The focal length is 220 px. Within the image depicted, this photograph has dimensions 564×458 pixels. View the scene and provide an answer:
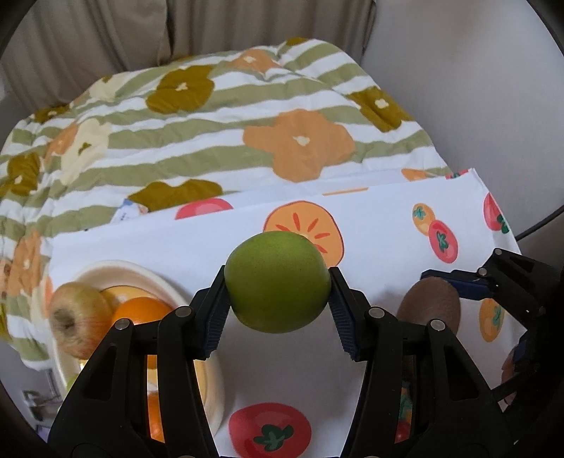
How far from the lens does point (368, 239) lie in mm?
224

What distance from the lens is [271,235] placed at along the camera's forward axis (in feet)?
0.329

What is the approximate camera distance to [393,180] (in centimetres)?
28.1

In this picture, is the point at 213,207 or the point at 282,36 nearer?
the point at 213,207

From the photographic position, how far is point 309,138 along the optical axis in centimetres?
52.9

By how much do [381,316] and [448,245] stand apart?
0.244 m

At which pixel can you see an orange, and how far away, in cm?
(141, 312), 12.4 cm

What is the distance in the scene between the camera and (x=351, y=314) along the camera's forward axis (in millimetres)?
78

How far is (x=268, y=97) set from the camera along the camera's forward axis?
56.9 centimetres

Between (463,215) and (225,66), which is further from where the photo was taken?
(225,66)

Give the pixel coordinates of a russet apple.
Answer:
(76, 326)

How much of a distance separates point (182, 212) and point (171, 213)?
1.5cm

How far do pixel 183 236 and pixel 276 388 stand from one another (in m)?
0.175

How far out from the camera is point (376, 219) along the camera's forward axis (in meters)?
0.237

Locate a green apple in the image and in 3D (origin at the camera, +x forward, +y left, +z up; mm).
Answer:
(277, 281), at (87, 1, -27)

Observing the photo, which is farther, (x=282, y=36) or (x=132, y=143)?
(x=282, y=36)

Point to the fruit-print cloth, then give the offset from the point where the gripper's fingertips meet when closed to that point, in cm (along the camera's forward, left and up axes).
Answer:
(381, 226), offset (10.3, -11.7, 2.3)

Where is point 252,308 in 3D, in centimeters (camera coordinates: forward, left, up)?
(8.8, 1.2, -4.0)

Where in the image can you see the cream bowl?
(197, 381)

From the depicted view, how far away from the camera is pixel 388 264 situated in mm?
212

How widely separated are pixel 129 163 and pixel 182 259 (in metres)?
0.457

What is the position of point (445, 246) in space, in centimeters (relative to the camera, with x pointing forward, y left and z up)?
(22.7, -22.0, -4.0)
